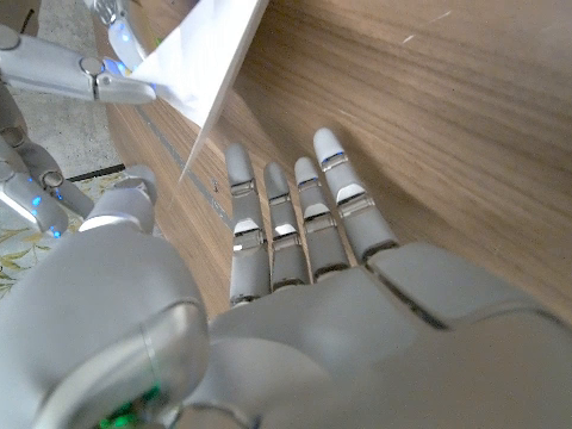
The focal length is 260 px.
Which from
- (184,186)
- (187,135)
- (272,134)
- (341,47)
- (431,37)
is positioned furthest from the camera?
(184,186)

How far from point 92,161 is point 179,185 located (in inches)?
21.91

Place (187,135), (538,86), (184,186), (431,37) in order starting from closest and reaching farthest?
(538,86) → (431,37) → (187,135) → (184,186)

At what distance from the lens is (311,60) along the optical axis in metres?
0.210

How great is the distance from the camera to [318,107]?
216mm

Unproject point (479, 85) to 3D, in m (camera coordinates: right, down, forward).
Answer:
(0.094, -0.059, 0.147)

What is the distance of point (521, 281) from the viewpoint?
0.512ft

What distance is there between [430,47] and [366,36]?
1.58 inches

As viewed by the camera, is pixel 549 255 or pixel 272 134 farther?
pixel 272 134

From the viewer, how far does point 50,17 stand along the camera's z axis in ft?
1.966

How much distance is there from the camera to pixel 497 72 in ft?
0.466

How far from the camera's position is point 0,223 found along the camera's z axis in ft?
1.828

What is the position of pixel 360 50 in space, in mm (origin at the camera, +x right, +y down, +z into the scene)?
(47, -98, 183)

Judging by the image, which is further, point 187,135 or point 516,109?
point 187,135

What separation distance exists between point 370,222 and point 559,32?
0.349 feet

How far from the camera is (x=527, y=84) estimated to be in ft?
0.448

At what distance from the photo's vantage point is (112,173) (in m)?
0.788

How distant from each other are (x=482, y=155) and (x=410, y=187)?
3.9 cm

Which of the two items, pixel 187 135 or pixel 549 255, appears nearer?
pixel 549 255

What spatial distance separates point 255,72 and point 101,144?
2.662 feet

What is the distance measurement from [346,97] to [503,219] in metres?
0.114

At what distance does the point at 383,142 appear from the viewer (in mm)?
188

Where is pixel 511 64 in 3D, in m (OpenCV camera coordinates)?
(0.101, -0.062, 0.138)
